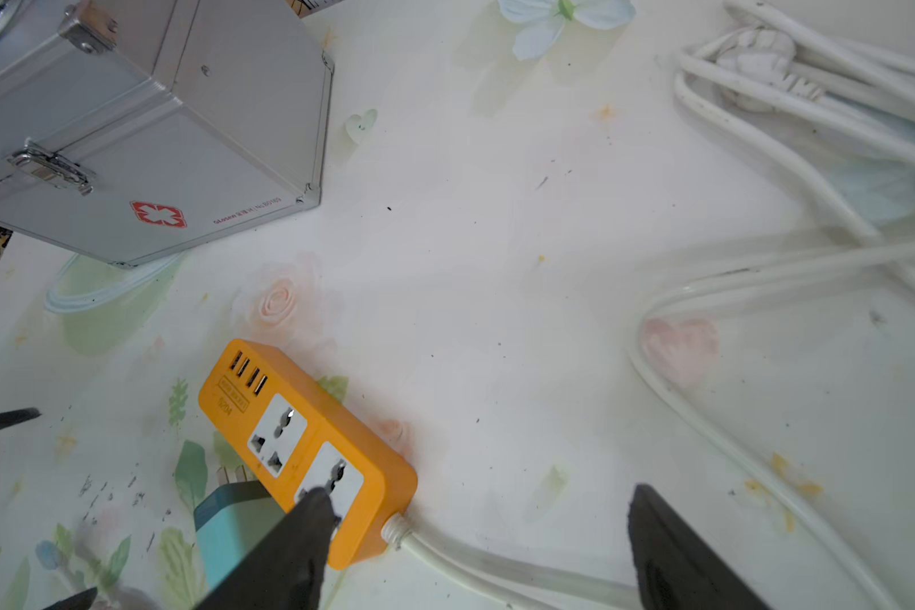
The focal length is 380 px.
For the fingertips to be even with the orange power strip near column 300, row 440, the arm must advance 0.097 m.
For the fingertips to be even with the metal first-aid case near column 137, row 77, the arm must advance 0.176 m.
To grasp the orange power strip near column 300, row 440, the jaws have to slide left.
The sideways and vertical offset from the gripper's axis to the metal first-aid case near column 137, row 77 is 0.193 m left and 0.089 m up.
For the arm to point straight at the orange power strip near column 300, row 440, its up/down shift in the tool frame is 0.086 m down.
